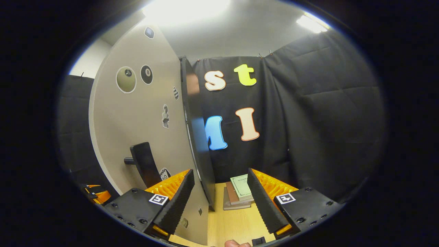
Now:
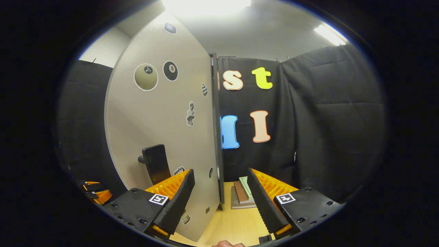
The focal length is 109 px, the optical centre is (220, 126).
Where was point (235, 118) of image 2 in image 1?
[220, 118]
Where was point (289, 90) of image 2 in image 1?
[274, 83]
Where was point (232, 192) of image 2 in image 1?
[224, 193]
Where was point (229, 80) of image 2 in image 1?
[211, 80]
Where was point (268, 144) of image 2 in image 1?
[258, 141]
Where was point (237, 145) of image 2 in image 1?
[225, 145]
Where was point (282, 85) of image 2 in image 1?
[267, 80]
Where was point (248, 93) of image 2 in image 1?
[231, 92]
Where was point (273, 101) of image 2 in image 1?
[259, 97]
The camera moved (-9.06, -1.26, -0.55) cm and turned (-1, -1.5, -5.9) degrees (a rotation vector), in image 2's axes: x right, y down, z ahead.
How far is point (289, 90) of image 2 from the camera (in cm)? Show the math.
Match in image 1: (274, 83)
Lens distortion: too large to triangulate
Depth by eye ≈ 83.1 cm
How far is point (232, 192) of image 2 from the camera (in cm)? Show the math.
Match in image 1: (224, 193)
Lens distortion: too large to triangulate
Depth by eye ≈ 61.7 cm
